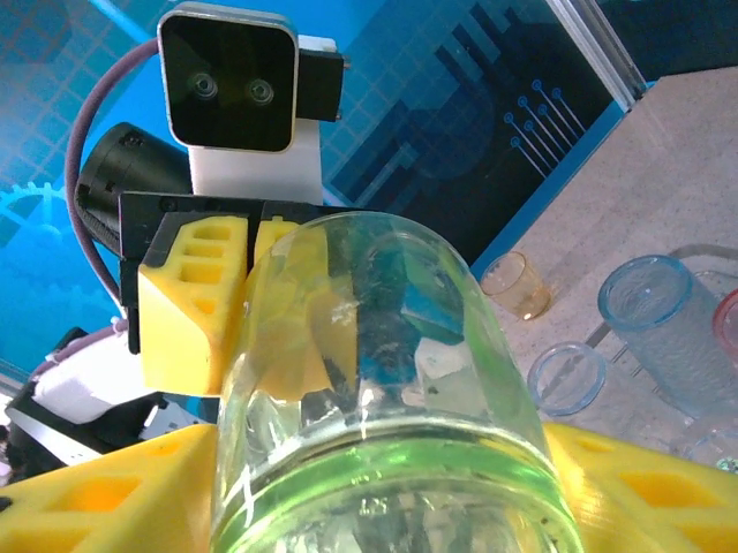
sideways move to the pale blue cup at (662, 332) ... Right: 20.0 cm
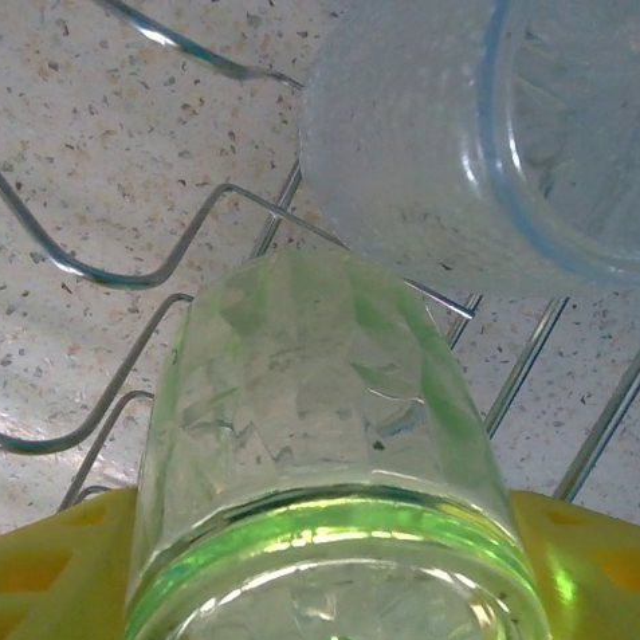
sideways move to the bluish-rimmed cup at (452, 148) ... Right: 1.6 cm
